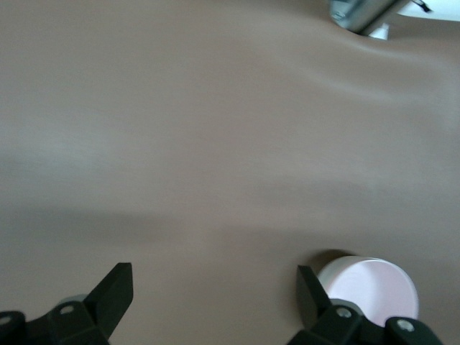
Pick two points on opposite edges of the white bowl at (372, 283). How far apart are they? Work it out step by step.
True span: about 12.5 cm
Edge pixels: (329, 263), (418, 312)
Apparent span = sqrt((418 - 329)^2 + (312 - 263)^2) = 102 px
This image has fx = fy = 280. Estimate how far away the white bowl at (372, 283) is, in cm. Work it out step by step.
Depth = focal length * true span / apparent span = 280 * 12.5 / 102 = 34.3 cm
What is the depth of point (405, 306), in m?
0.348
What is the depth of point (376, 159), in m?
0.370
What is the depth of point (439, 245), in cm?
37.9
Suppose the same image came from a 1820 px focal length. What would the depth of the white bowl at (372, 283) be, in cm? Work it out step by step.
Depth = focal length * true span / apparent span = 1820 * 12.5 / 102 = 223.0 cm
